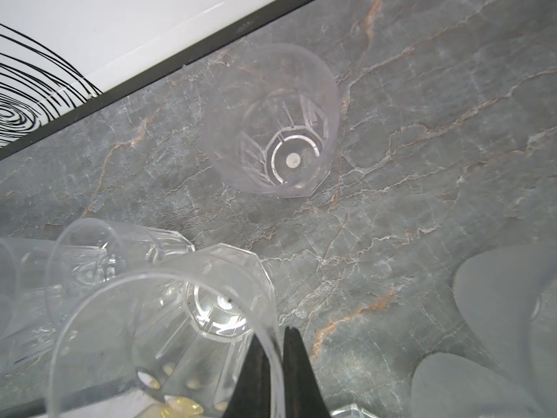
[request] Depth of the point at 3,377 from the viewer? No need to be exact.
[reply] Measured from the camera, the point at 3,377 is 30cm away.
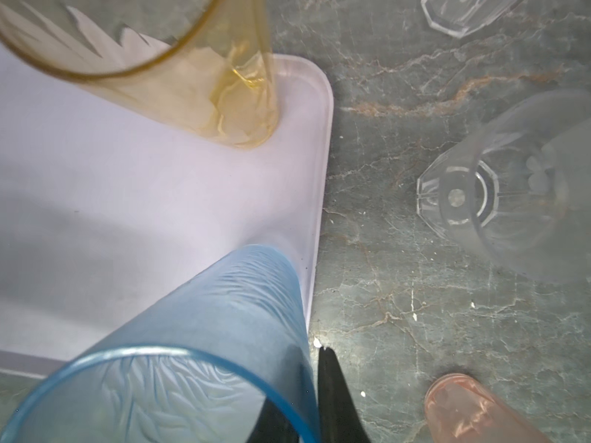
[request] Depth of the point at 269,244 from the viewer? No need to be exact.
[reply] Measured from the camera, the point at 269,244 is 21cm away.
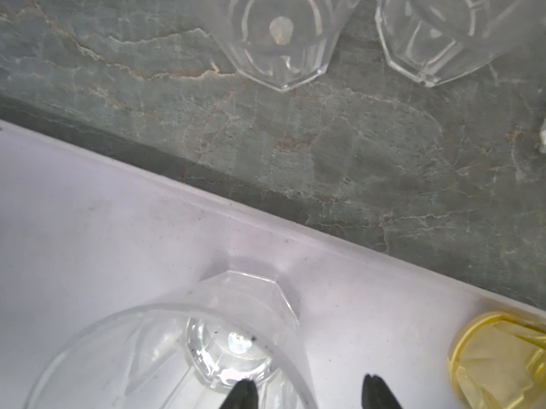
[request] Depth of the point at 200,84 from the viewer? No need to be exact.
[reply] Measured from the camera, the point at 200,84 is 18cm away.
